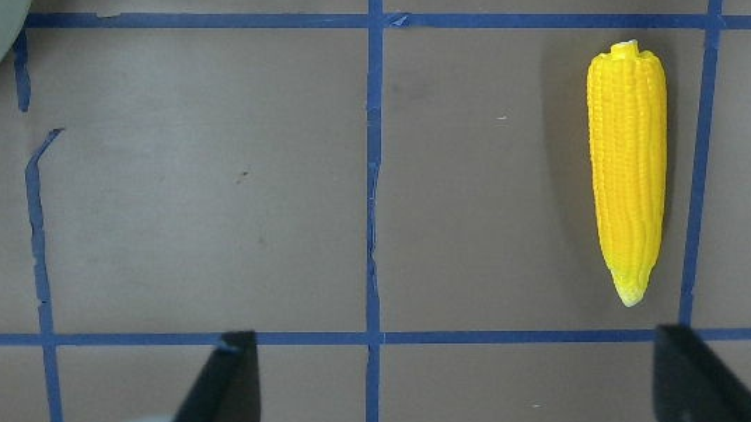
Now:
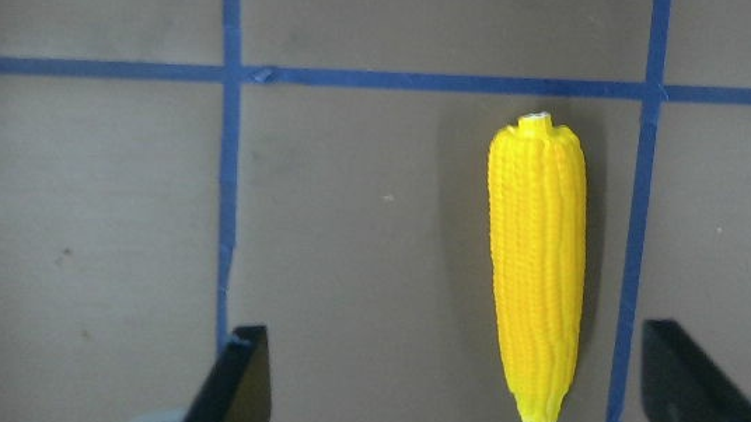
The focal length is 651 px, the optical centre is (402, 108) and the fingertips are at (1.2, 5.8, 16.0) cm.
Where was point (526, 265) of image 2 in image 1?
[623, 160]
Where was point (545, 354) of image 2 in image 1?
[639, 231]
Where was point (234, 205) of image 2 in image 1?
[379, 128]
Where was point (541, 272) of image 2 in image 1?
[635, 166]
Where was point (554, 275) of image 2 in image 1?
[645, 168]
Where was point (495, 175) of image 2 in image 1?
[595, 91]
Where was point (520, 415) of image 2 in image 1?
[616, 287]
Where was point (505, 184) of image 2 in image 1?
[604, 97]
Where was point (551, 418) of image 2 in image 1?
[642, 285]
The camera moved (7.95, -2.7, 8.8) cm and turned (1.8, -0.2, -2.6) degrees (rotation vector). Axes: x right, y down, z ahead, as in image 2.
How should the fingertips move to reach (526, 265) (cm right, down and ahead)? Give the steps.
In image 1: (623, 160)
Lens distortion: small
With the camera's turn undone = (623, 160) rotated by (-1.8, 0.2, 2.6) degrees = (623, 191)
Shift in x = 623 - 526 = 97 px
Pixels from centre = 623 - 402 = 221 px
Depth = (focal length * move right - pixels from centre * move ahead) / shift = (651 * 7.95 - 221 * 8.8) / 97 = (5175.45 - 1944.8) / 97 = 3230.65 / 97 = 33.3 cm
Right of the camera = (x - centre x) * depth / focal length = (526 - 402) * 33.3 / 651 = 6.3 cm
Down from the camera = (y - centre y) * depth / focal length = (265 - 108) * 33.3 / 651 = 8.0 cm
From the fingertips = (right, down, depth) - fingertips = (6.3, 8.0, 33.3) - (1.2, 5.8, 16.0) = (5.1, 2.2, 17.3) cm
Between the fingers? no
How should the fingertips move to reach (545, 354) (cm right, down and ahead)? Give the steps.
In image 1: (639, 231)
Lens distortion: small
With the camera's turn undone = (639, 231) rotated by (-1.8, 0.2, 2.6) degrees = (637, 263)
Shift in x = 637 - 545 = 92 px
Pixels from centre = 637 - 402 = 235 px
Depth = (focal length * move right - pixels from centre * move ahead) / shift = (651 * 7.95 - 235 * 8.8) / 92 = (5175.45 - 2068) / 92 = 3107.45 / 92 = 33.8 cm
Right of the camera = (x - centre x) * depth / focal length = (545 - 402) * 33.8 / 651 = 7.4 cm
Down from the camera = (y - centre y) * depth / focal length = (354 - 108) * 33.8 / 651 = 12.8 cm
From the fingertips = (right, down, depth) - fingertips = (7.4, 12.8, 33.8) - (1.2, 5.8, 16.0) = (6.2, 7.0, 17.8) cm
Between the fingers? no
